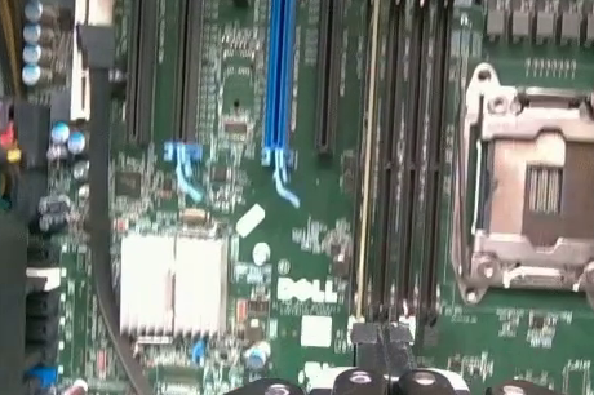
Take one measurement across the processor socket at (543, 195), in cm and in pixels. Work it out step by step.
Physical span: about 8.5 cm
Opposite edges: (539, 288), (549, 89)
Span in pixels = sqrt((549 - 539)^2 + (288 - 89)^2) = 199 px
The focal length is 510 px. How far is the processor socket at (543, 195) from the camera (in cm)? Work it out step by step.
Depth = focal length * physical span / span in pixels = 510 * 8.5 / 199 = 21.8 cm
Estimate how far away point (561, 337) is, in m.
0.22
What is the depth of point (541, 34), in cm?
21.2
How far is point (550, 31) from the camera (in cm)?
21.2
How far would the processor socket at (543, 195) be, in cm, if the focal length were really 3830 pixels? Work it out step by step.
Depth = focal length * physical span / span in pixels = 3830 * 8.5 / 199 = 163.6 cm
